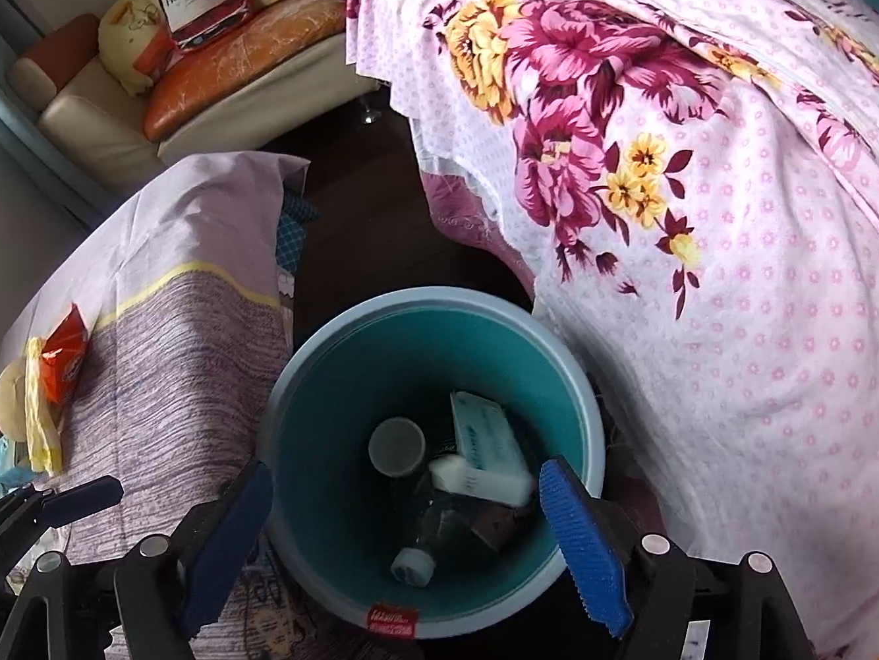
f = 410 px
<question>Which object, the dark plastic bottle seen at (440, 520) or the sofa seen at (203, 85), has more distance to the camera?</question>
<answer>For the dark plastic bottle seen at (440, 520) versus the sofa seen at (203, 85), the deeper object is the sofa.</answer>
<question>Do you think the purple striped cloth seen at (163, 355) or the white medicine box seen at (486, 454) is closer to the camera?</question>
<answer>Of the purple striped cloth seen at (163, 355) and the white medicine box seen at (486, 454), the camera is closer to the purple striped cloth.</answer>
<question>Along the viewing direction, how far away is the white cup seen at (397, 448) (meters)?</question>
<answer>The camera is separated from the white cup seen at (397, 448) by 0.396 m.</answer>
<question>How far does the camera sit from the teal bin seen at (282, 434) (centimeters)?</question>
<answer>The camera is separated from the teal bin seen at (282, 434) by 28.4 cm.</answer>
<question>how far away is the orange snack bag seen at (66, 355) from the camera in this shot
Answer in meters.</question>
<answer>From where the picture was taken, the orange snack bag seen at (66, 355) is about 0.259 m away.</answer>
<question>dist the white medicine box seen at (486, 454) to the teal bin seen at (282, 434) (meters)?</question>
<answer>The segment joining the white medicine box seen at (486, 454) and the teal bin seen at (282, 434) has a length of 0.158 m.</answer>
